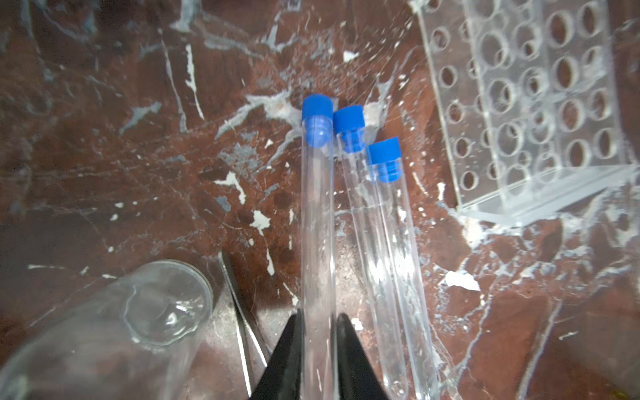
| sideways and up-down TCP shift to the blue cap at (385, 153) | 3.6 cm to the right and 5.5 cm up |
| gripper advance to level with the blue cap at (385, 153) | 5.3 cm |
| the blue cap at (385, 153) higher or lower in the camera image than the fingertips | higher |
